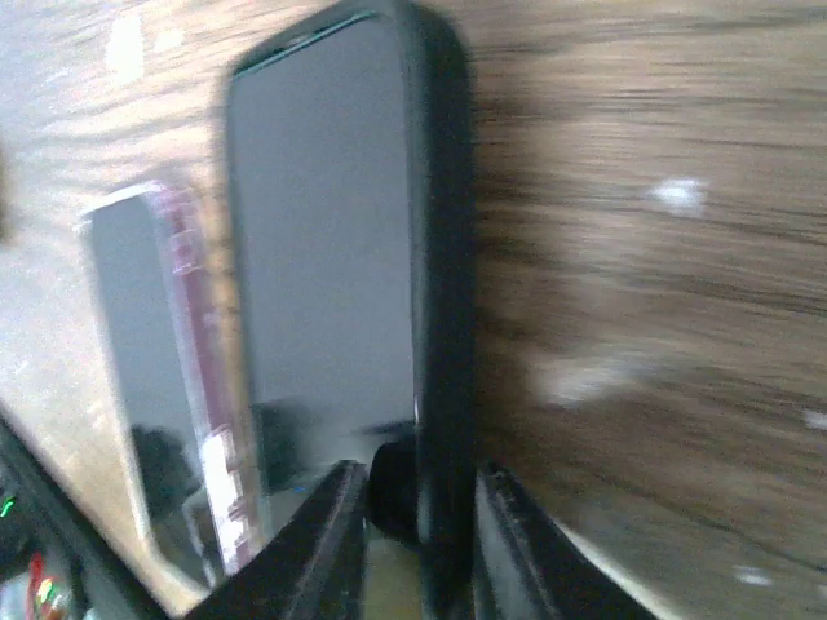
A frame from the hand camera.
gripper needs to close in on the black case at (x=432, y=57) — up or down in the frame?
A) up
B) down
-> A) up
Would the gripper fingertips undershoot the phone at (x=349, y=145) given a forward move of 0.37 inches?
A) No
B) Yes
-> B) Yes
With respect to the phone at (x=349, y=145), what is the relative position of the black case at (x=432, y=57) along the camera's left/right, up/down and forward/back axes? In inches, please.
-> 0.6 inches to the right, 0.3 inches up, 0.7 inches back
